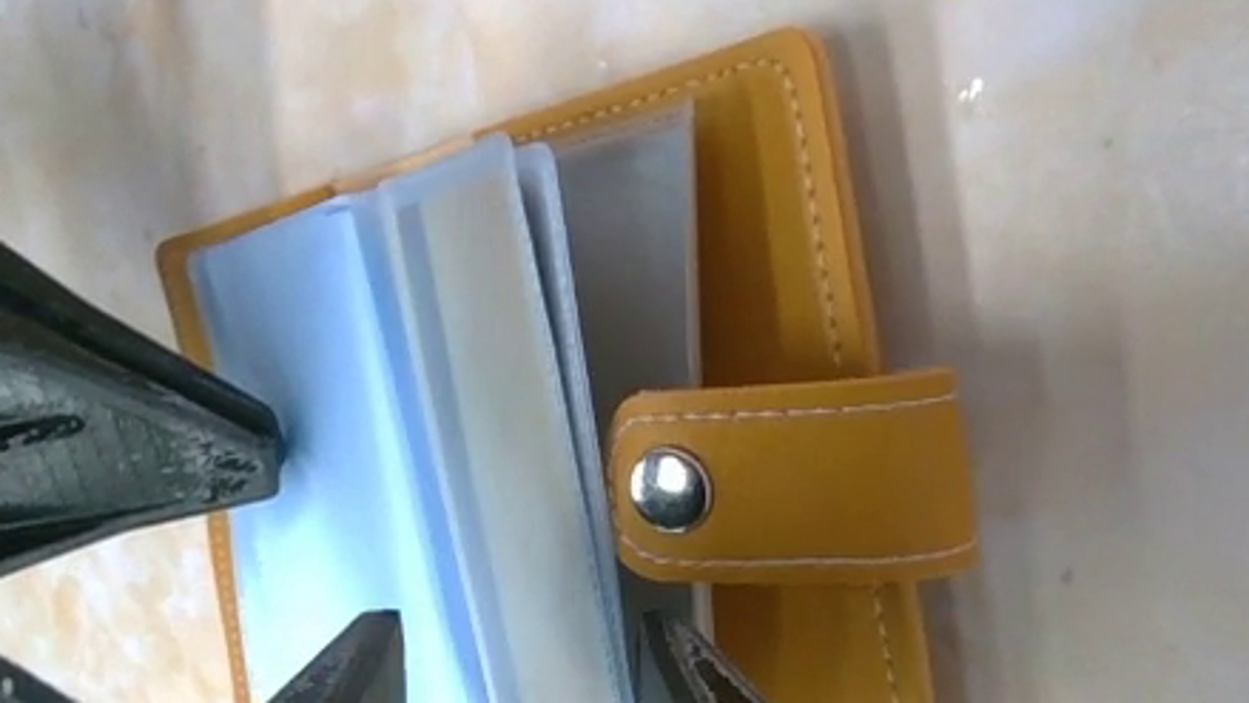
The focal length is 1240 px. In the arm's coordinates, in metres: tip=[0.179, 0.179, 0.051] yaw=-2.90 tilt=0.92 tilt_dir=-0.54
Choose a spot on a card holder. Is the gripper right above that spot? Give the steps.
Card holder: pixel (832, 525)
Going straight down, the gripper lands at: (613, 592)
Offset right in the picture ≈ 0.033 m
Offset up in the picture ≈ 0.018 m
Picture right, in the arm's axes = (cos(yaw), sin(yaw)) = (cos(-2.90), sin(-2.90)) = (-0.971, -0.239)
Picture up, in the arm's axes = (-sin(yaw), cos(yaw)) = (0.239, -0.971)
Move = offset right × picture right + offset up × picture up = 0.033 × (-0.971, -0.239) + 0.018 × (0.239, -0.971) = (-0.028, -0.025) m
New position = tip + move = (0.179, 0.179) + (-0.028, -0.025) = (0.151, 0.154) m
Distance to move = √((-0.028)² + (-0.025)²) = 0.038 m
Lined up (within 0.02 m)? 0.038 ≥ 0.02, so no
